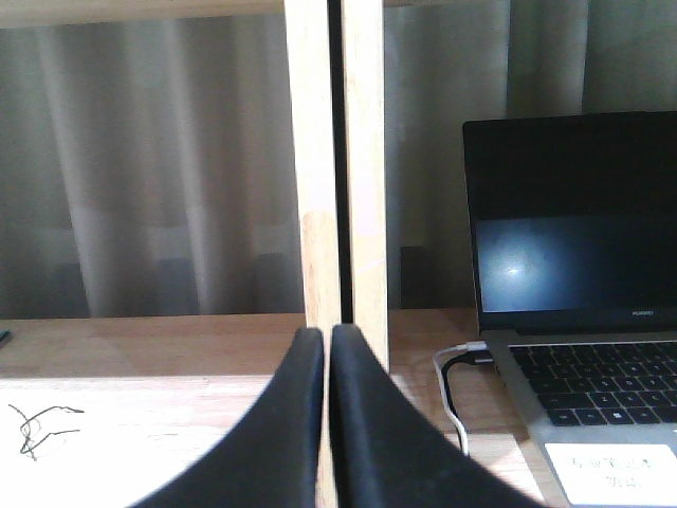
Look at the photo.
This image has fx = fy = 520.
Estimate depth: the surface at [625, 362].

About 451 mm

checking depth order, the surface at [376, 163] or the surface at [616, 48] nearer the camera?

The surface at [376, 163]

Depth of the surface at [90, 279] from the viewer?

About 675 mm

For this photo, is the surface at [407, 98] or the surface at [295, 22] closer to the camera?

The surface at [295, 22]

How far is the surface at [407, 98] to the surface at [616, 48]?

About 233 mm

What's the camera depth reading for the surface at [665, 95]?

About 586 mm

